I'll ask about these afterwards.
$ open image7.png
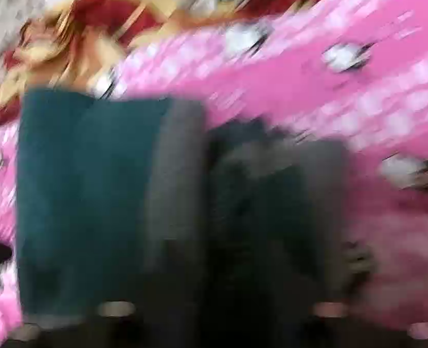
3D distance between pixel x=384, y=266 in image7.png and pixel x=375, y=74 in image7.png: 0.182 m
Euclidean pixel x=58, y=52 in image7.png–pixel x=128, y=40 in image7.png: 0.192 m
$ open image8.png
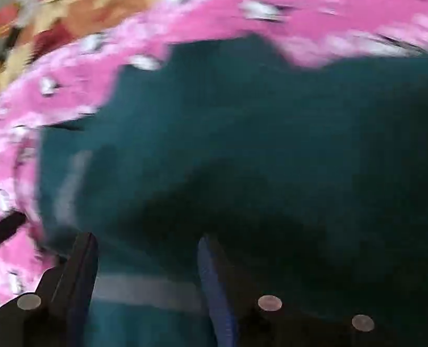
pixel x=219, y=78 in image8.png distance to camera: 0.217 m
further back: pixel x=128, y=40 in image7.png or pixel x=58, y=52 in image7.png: pixel x=58, y=52 in image7.png
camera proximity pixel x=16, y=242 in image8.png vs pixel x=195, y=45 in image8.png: pixel x=195, y=45 in image8.png
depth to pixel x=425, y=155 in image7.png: 0.195 m
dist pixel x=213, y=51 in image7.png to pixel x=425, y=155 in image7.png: 0.235 m
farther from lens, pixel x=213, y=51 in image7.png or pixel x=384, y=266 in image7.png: pixel x=213, y=51 in image7.png
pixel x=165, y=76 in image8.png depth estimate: 0.241 m
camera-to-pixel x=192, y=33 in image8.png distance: 0.324 m
